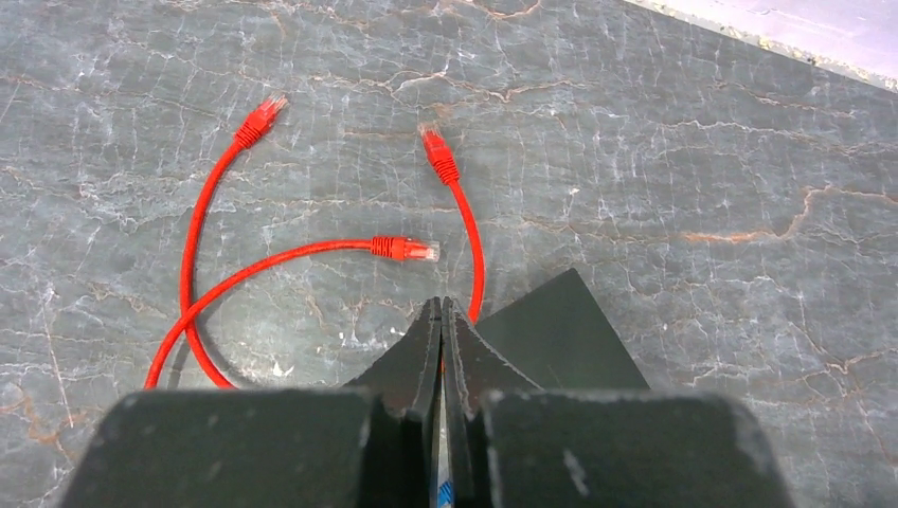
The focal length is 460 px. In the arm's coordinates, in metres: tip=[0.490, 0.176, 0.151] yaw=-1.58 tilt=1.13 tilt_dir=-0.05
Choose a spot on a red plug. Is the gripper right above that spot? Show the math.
Red plug: at (253, 129)
Going straight down, the gripper lands at: (425, 336)
Error right in the image: about -0.113 m
Error up in the image: about 0.131 m
Image right, in the arm's axes = (cos(yaw), sin(yaw)) = (cos(-1.58), sin(-1.58)) = (-0.009, -1.000)
Image up, in the arm's axes = (-sin(yaw), cos(yaw)) = (1.000, -0.009)
Move = error right * image right + error up * image up = -0.113 * (-0.009, -1.000) + 0.131 * (1.000, -0.009) = (0.132, 0.112) m
New position = tip + move = (0.490, 0.176) + (0.132, 0.112) = (0.622, 0.288) m
Distance to move = sqrt(0.132^2 + 0.112^2) = 0.173 m
Lined up (within 0.02 m)? 0.173 >= 0.02, so no
